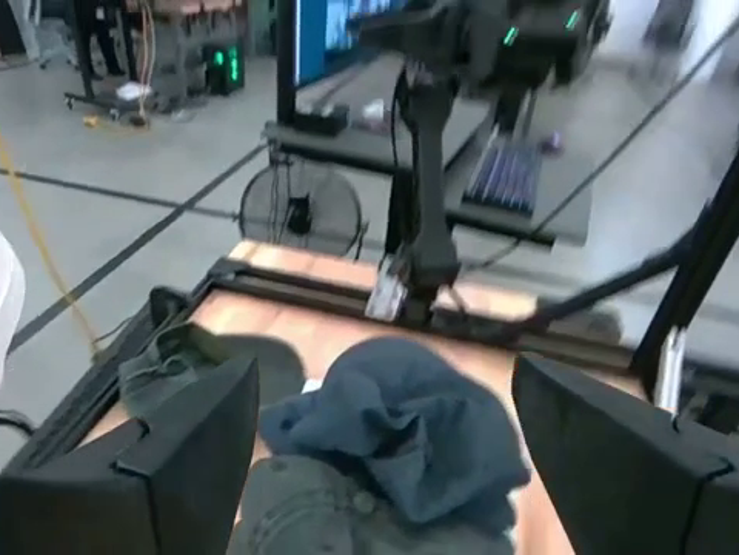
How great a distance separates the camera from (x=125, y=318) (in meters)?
2.062

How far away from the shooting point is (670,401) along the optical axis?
724 millimetres

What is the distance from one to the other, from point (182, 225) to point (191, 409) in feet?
9.582

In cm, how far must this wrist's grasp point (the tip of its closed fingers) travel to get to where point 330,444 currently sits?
27.0

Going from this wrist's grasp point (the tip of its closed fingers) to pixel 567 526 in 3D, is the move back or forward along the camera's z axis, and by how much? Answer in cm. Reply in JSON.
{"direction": "back", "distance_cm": 2.1}

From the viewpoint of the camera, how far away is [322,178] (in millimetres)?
2220

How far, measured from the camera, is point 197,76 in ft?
16.333

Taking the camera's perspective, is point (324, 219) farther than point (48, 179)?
No

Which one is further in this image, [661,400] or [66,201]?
[66,201]

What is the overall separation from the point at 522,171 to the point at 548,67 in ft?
2.748

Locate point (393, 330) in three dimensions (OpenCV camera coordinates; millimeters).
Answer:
(38, 89, 842)

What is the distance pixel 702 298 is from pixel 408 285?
408 mm

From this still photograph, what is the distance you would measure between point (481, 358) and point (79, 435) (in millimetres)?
582

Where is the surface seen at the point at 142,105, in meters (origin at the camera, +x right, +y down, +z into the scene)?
(-1.992, -1.504, 4.241)

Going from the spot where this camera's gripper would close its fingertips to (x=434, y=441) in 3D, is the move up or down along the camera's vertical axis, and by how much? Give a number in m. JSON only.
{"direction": "down", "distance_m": 0.100}

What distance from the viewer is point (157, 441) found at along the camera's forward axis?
0.211ft

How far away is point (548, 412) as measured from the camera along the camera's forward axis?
0.305ft

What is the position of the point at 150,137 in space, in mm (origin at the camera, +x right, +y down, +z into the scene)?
(-1758, -1115, 3881)

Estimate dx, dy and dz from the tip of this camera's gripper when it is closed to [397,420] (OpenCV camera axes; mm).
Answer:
(17, 82, 249)

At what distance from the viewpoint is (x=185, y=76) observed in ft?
15.568

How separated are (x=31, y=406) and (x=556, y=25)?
1892mm

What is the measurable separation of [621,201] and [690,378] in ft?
10.345

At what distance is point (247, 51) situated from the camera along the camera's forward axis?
572.6cm

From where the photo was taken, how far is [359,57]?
54.13 inches

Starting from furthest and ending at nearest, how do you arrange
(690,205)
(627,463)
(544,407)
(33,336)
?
1. (690,205)
2. (33,336)
3. (544,407)
4. (627,463)

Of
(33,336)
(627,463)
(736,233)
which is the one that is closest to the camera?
(627,463)

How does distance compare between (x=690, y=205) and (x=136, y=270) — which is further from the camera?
(x=690, y=205)
